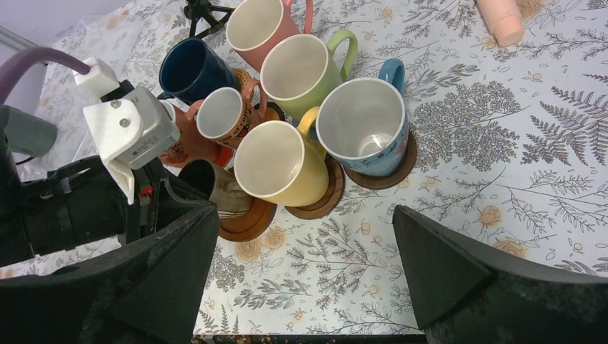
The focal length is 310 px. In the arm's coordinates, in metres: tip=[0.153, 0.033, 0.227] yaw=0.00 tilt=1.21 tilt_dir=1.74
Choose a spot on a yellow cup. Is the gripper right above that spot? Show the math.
Yellow cup: at (282, 175)
Where the gripper would land: (388, 245)
Error right in the picture ≈ -0.119 m
Error up in the picture ≈ 0.088 m
Picture right, in the arm's axes = (cos(yaw), sin(yaw)) = (cos(0.00), sin(0.00)) = (1.000, 0.000)
Picture up, in the arm's axes = (-sin(yaw), cos(yaw)) = (0.000, 1.000)
Move = error right × picture right + error up × picture up = -0.119 × (1.000, 0.000) + 0.088 × (0.000, 1.000) = (-0.119, 0.088) m
New position = tip + move = (0.153, 0.033) + (-0.119, 0.088) = (0.034, 0.121) m
Length of the move = √((-0.119)² + 0.088²) = 0.148 m
Lined up (within 0.02 m)? 0.148 ≥ 0.02, so no
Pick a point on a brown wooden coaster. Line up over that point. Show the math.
Brown wooden coaster: at (376, 183)
Where the gripper would land: (388, 245)
Error right in the picture ≈ -0.006 m
Error up in the picture ≈ 0.071 m
Picture right, in the arm's axes = (cos(yaw), sin(yaw)) = (cos(0.00), sin(0.00)) = (1.000, 0.000)
Picture up, in the arm's axes = (-sin(yaw), cos(yaw)) = (0.000, 1.000)
Move = error right × picture right + error up × picture up = -0.006 × (1.000, 0.000) + 0.071 × (0.000, 1.000) = (-0.006, 0.071) m
New position = tip + move = (0.153, 0.033) + (-0.006, 0.071) = (0.147, 0.104) m
Length of the move = √((-0.006)² + 0.071²) = 0.071 m
Lined up before moving (within 0.02 m)? 0.071 ≥ 0.02, so no
